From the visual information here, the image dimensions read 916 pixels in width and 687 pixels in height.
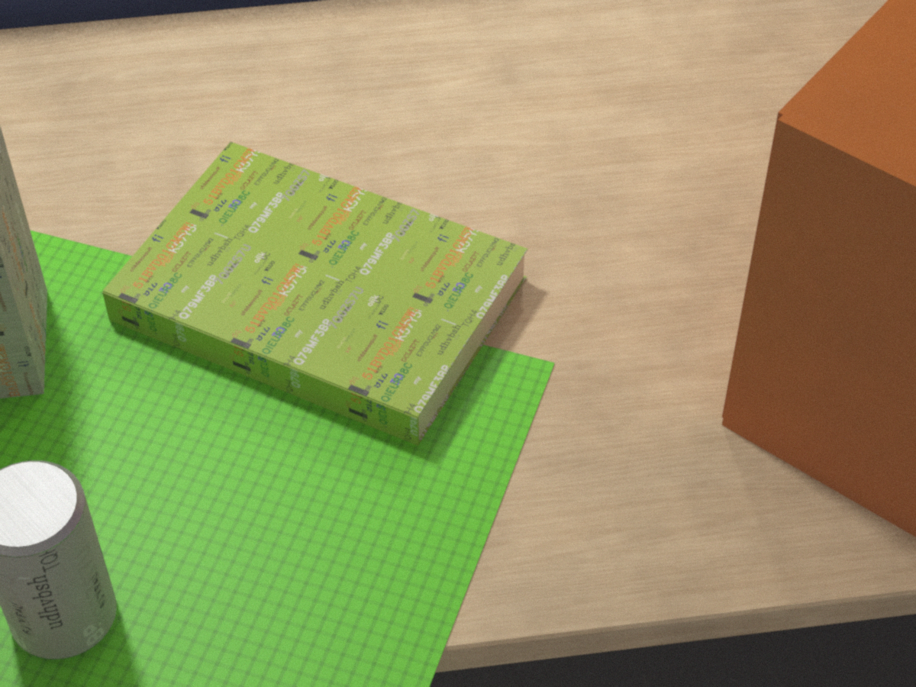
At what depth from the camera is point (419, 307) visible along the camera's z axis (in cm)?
118.1

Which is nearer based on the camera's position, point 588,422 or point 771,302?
point 771,302

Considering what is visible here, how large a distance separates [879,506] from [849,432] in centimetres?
6.2

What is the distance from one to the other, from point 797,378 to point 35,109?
656 millimetres

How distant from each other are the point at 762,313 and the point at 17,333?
0.483 m

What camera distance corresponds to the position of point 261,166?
50.08 inches

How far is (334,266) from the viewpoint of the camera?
1.206m

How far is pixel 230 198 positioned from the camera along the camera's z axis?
1.251 m

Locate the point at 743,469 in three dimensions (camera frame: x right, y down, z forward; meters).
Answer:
(0.189, 0.083, 1.130)

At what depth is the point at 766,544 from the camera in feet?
3.580

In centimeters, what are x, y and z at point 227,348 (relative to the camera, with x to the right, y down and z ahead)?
(-15.8, 0.3, 116.7)

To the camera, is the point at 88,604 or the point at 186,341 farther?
the point at 186,341

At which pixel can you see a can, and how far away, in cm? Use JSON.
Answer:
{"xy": [51, 562], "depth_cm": 96.0}

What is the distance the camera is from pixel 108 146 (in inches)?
52.46

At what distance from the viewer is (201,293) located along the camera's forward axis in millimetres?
1190

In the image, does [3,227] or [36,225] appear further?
[36,225]

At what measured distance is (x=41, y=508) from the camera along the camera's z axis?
0.963 m

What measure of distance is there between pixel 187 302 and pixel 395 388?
0.165m
